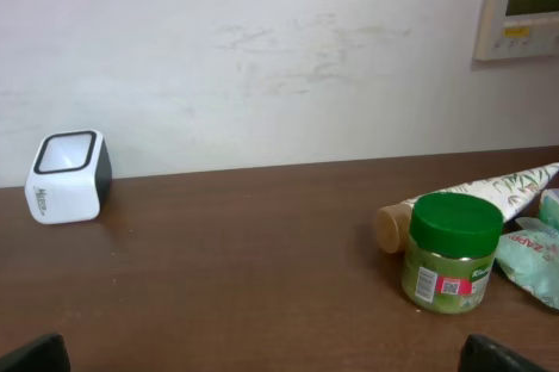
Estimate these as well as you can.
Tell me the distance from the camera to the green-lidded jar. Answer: 295mm
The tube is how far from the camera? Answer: 409mm
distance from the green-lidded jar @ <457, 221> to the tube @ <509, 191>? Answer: 165mm
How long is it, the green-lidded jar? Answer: 100mm
